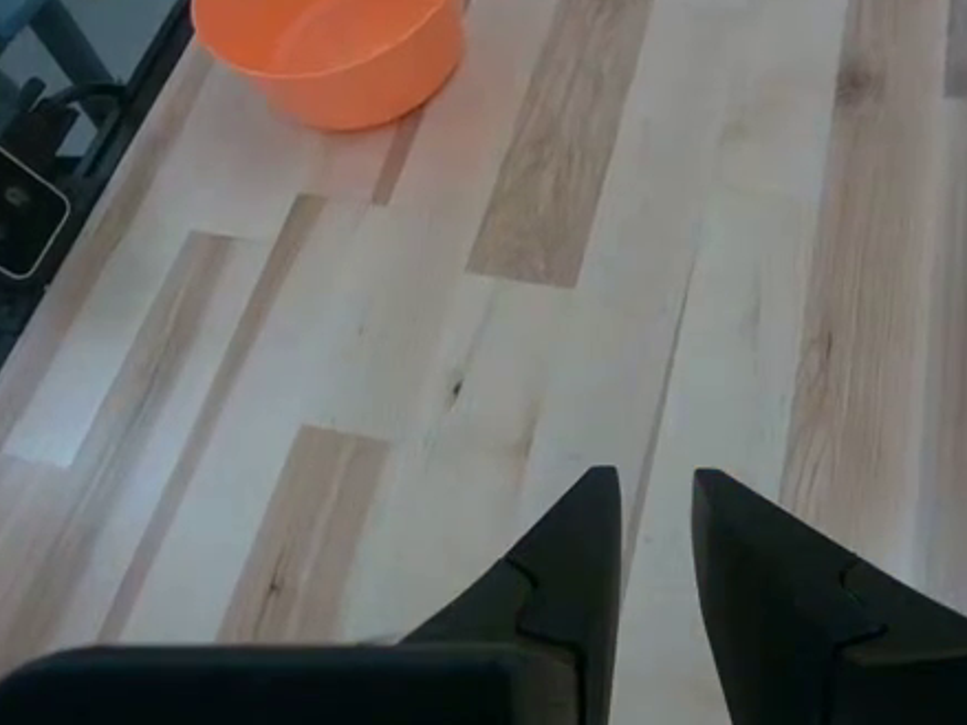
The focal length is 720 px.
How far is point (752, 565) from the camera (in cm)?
7.7
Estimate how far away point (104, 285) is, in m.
0.31
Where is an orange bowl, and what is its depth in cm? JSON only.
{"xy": [342, 38], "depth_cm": 34.8}
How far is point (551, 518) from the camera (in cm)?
8.6
